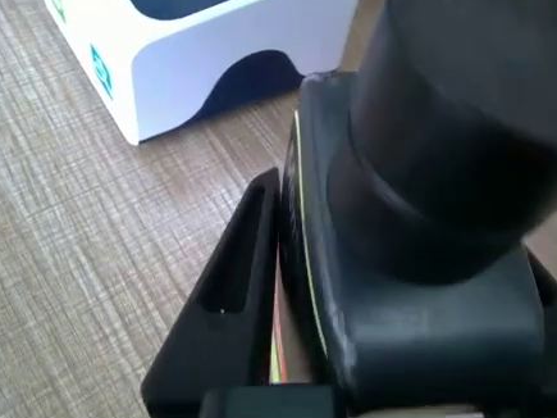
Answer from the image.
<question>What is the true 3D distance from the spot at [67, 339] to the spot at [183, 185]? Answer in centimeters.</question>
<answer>6.9 cm</answer>
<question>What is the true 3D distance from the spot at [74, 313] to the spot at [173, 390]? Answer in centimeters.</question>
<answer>9.7 cm</answer>
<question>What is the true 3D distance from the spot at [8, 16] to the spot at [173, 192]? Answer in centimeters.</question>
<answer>11.8 cm</answer>
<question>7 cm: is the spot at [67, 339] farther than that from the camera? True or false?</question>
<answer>True</answer>
